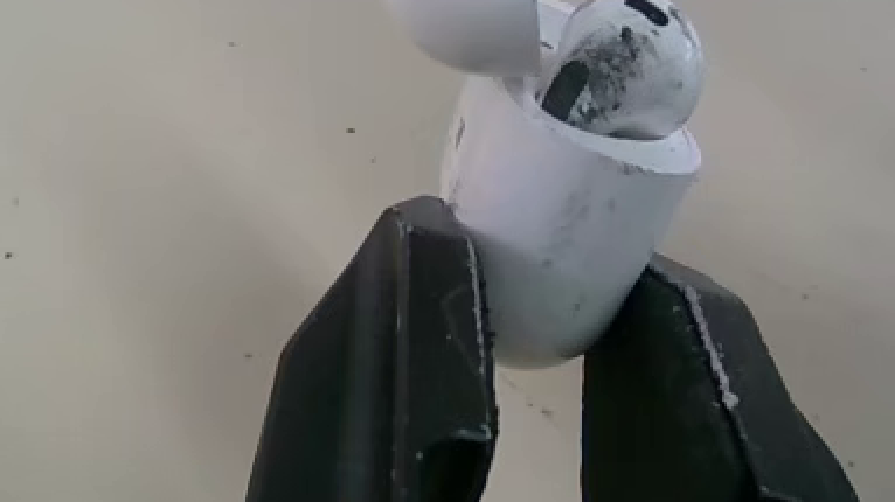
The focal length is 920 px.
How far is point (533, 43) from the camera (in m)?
0.076
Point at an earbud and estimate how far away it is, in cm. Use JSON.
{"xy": [627, 68], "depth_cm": 7.6}
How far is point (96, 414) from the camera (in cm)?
16.0
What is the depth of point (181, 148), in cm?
22.2
